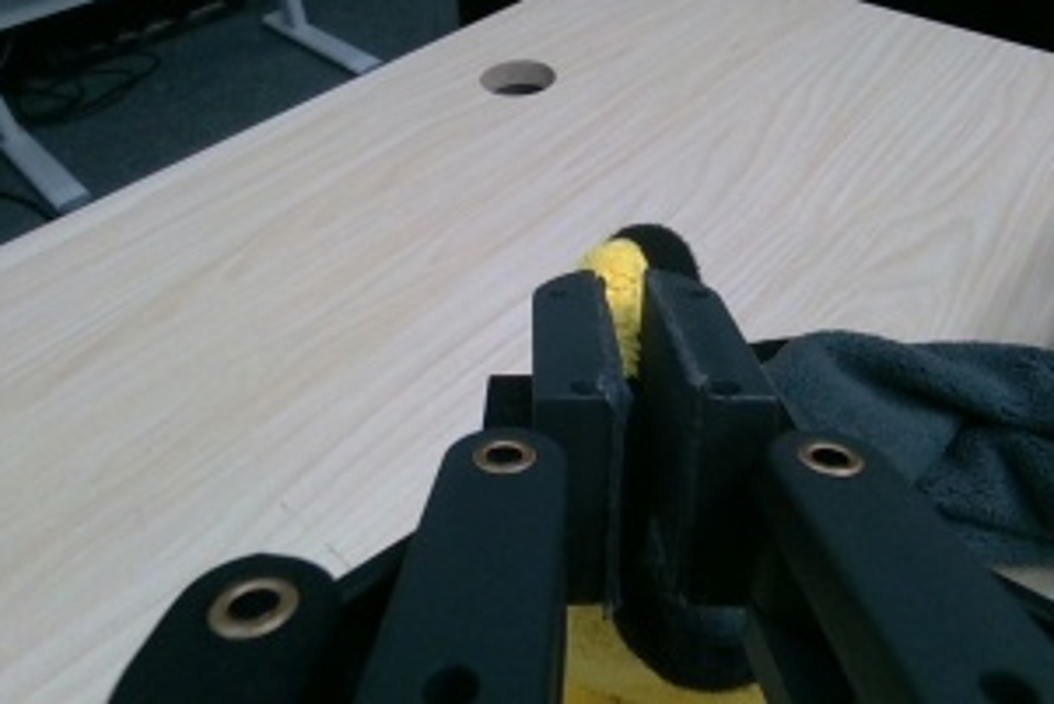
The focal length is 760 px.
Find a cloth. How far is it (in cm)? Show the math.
Pixel: (1045, 457)
Edge pixels: (1016, 560), (1048, 352)
Size in the image = √((1048 − 1016)² + (560 − 352)²) = 210 px
Actual size ≈ 6.9 cm
Distance = focal length × actual size / size in the image = 760 × 6.9 / 210 = 25.0 cm
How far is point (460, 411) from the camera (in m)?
0.304
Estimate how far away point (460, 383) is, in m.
0.314
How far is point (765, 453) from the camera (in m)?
0.073
